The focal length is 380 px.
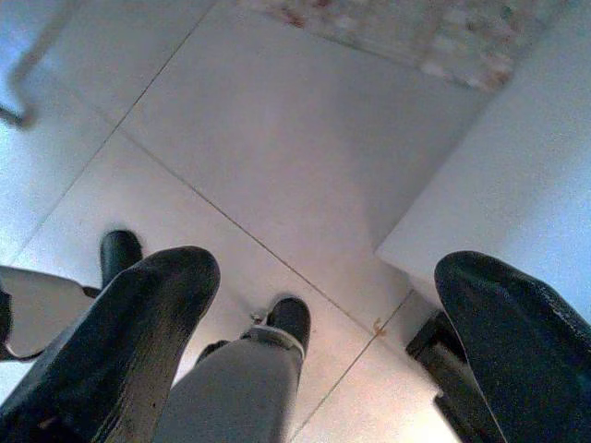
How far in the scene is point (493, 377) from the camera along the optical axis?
0.08 metres

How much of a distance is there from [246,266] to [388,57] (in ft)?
1.40

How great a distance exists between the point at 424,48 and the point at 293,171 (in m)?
0.30

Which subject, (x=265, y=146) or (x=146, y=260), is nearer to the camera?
(x=146, y=260)

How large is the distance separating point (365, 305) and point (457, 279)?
1.794 ft

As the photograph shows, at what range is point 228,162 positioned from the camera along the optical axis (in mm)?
636

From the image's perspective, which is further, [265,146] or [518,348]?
[265,146]

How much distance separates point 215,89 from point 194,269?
608mm

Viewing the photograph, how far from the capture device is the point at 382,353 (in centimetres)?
61.4

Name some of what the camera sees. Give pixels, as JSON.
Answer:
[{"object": "white panel", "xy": [499, 185]}]

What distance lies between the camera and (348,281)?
0.62 m

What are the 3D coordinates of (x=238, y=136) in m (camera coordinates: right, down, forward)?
(-0.099, -0.139, 0.636)

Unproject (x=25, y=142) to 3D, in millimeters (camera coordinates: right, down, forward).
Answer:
(-484, -133, 657)

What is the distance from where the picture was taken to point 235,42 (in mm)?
642

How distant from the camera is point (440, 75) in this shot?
0.61 m

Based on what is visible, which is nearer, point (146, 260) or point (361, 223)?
point (146, 260)

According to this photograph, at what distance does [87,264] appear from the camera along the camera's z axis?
649 millimetres

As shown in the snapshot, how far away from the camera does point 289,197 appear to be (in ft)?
2.06
